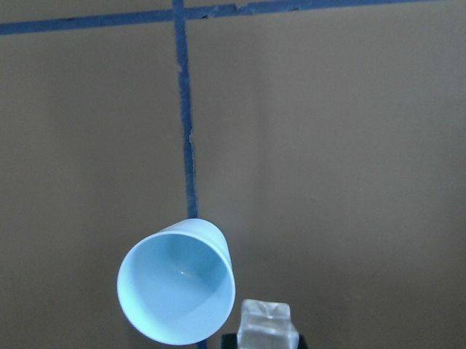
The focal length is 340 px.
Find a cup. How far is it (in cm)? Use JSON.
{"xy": [175, 283], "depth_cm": 28.5}
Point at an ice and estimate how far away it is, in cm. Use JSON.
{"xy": [266, 327], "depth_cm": 14.2}
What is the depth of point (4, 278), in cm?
31.2
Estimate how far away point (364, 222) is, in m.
0.29
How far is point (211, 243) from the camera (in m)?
0.22
